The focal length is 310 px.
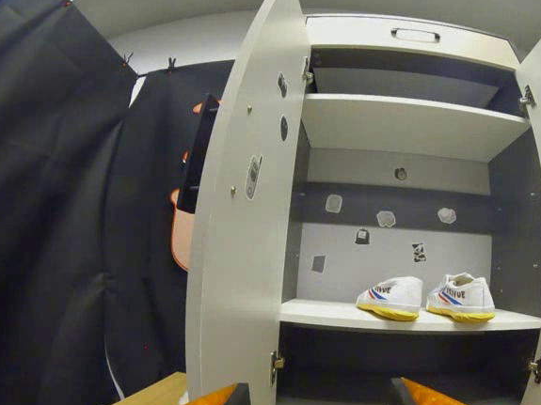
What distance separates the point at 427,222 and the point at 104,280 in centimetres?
103.1

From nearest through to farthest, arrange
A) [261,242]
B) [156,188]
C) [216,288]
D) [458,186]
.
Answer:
1. [216,288]
2. [261,242]
3. [458,186]
4. [156,188]

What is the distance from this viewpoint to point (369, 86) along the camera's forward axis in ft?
2.30

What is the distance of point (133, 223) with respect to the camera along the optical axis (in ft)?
3.30

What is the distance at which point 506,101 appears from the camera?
1.710 ft

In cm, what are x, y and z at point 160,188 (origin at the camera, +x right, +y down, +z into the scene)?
(-40.1, -6.9, 104.9)

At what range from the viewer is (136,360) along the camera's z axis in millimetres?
880

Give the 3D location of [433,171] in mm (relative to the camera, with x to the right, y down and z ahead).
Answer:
(421, -108, 709)

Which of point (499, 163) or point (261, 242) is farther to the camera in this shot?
point (499, 163)

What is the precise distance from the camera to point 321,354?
68.3 cm

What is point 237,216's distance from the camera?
28.2 centimetres

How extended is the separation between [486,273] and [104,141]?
1.34m

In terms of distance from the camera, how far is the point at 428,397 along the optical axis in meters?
0.09

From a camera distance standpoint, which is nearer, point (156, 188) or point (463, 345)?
point (463, 345)

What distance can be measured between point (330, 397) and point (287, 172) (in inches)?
20.73

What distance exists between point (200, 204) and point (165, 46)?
153.4 cm

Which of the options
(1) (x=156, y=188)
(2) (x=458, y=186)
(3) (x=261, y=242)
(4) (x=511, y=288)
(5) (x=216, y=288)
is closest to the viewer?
(5) (x=216, y=288)

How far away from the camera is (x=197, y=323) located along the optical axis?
21.2cm

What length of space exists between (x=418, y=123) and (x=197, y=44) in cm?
122.2

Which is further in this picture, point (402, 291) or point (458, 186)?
point (458, 186)

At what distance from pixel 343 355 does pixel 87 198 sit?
0.98 metres

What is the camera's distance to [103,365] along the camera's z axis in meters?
0.79

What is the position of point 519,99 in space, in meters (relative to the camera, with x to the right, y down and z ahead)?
(0.497, -0.283, 0.437)
